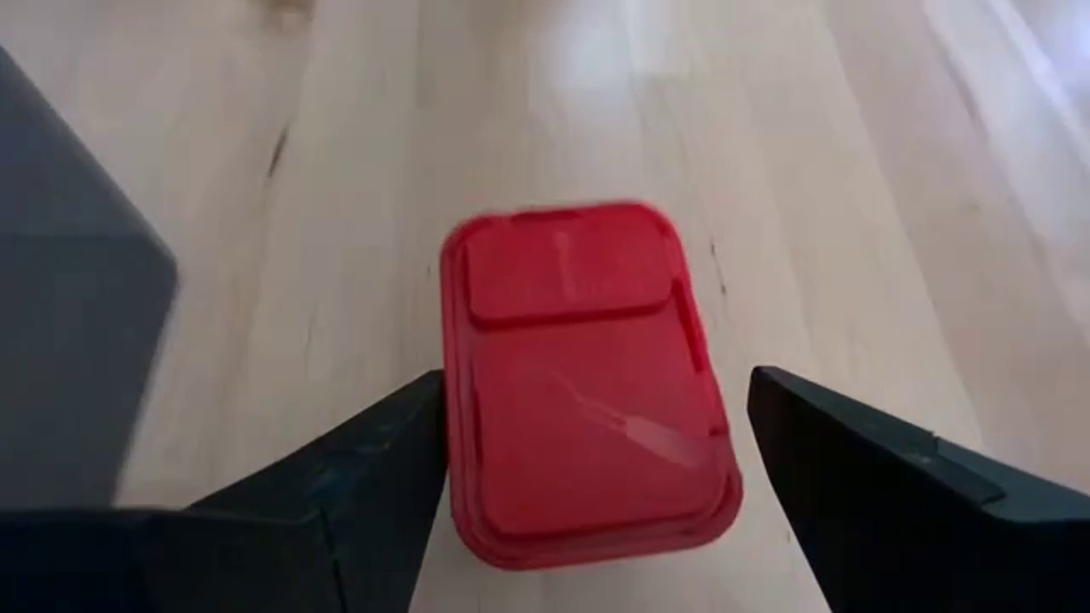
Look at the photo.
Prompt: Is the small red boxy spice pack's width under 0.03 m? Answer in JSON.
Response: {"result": false}

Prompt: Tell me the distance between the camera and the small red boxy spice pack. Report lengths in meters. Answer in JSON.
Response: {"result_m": 0.091}

